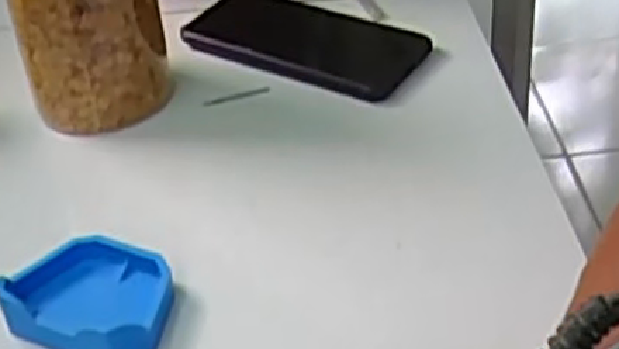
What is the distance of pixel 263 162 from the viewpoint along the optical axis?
0.576 meters

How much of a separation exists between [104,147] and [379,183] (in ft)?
0.553

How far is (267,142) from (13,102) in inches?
6.64

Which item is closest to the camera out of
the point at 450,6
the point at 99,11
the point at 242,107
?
the point at 99,11

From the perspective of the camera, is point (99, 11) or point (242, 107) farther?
point (242, 107)

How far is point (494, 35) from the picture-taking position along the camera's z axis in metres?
1.595

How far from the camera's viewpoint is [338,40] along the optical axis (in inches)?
25.40

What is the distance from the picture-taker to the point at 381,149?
0.578 meters

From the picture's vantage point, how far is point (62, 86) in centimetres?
56.6

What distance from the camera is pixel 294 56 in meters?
0.617

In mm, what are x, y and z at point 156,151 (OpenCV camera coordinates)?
(-92, -14, 576)

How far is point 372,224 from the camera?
21.91 inches

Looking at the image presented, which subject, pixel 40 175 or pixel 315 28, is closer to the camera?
pixel 40 175

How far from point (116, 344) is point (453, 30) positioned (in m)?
0.346

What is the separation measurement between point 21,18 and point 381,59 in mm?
228

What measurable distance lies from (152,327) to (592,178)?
1594 millimetres

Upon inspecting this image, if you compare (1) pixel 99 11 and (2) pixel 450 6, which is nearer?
(1) pixel 99 11

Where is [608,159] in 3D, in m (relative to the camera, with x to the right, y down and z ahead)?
(0.601, -0.031, 1.911)

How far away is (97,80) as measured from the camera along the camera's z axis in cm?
56.3

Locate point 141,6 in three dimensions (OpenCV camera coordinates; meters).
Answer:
(-0.101, -0.101, 0.567)

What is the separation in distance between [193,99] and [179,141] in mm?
37

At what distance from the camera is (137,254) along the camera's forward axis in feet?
1.564

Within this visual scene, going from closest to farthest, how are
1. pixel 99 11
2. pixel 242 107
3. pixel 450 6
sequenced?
pixel 99 11 → pixel 242 107 → pixel 450 6
